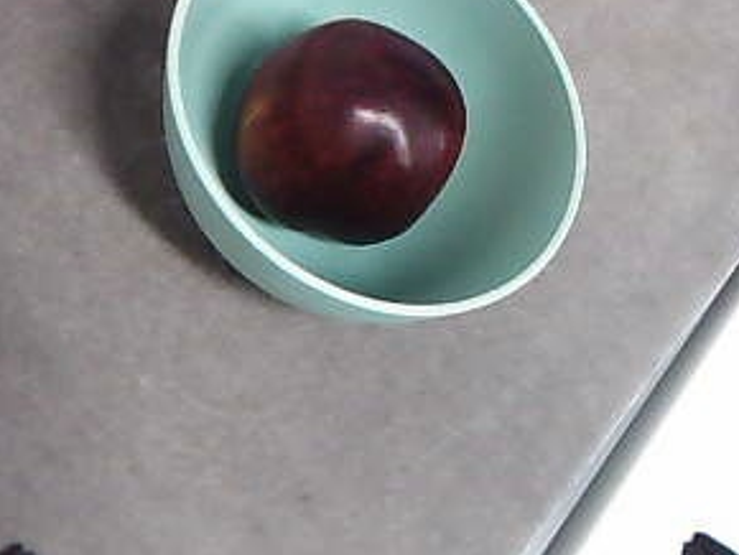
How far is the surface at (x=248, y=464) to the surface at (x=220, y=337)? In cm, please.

3.7

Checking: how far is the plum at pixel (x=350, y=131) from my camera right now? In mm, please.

296

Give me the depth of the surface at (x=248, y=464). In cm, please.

31.5

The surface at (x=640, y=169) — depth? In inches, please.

16.0

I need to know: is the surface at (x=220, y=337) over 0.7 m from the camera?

No

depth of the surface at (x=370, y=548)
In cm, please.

32.1

